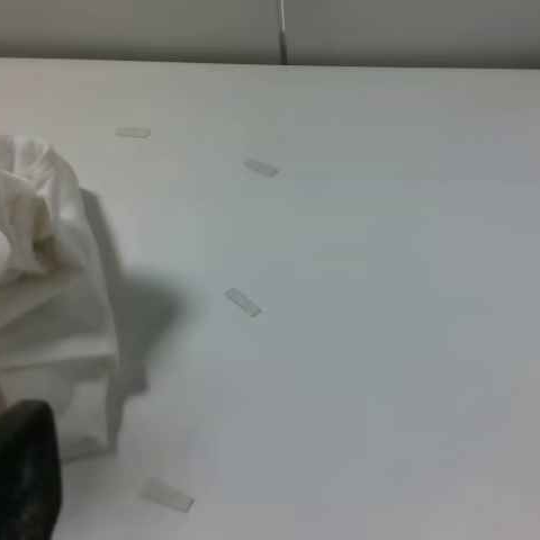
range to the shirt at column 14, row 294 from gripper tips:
23 cm
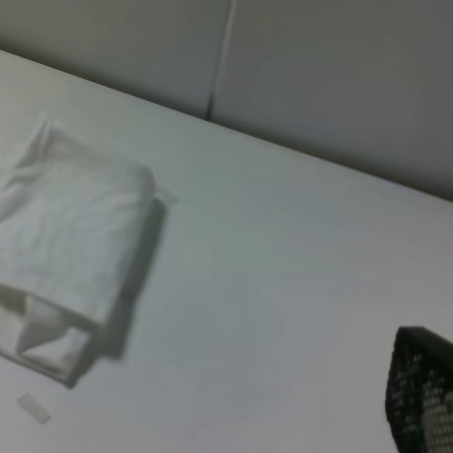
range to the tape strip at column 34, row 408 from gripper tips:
33 cm
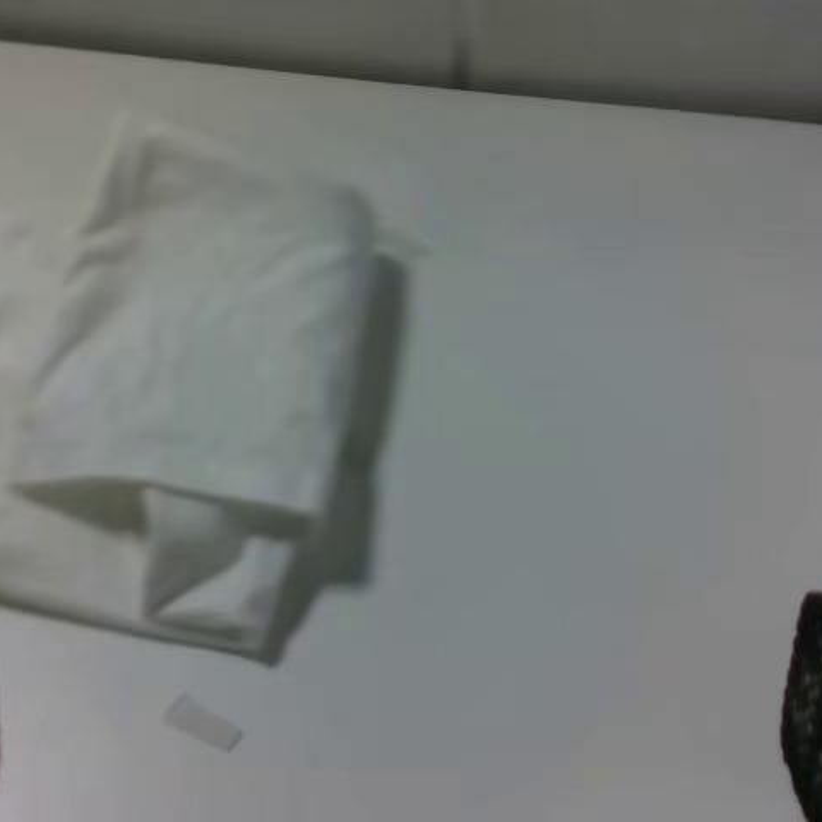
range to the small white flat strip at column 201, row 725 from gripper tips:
25 cm
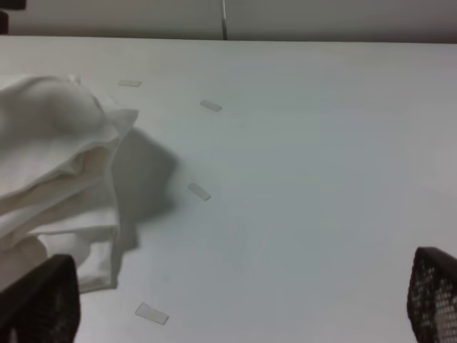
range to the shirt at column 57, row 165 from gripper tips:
26 cm
